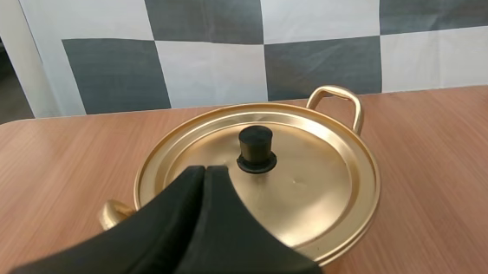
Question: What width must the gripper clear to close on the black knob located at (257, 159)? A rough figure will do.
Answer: About 2 centimeters across.

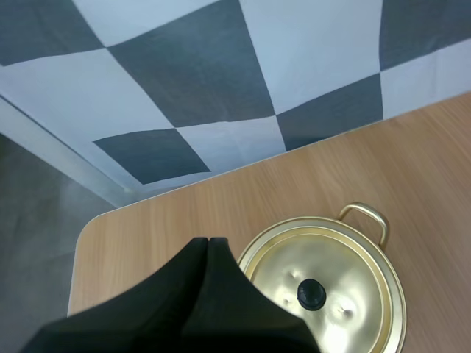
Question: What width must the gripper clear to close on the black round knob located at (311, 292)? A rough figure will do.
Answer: About 3 centimeters across.

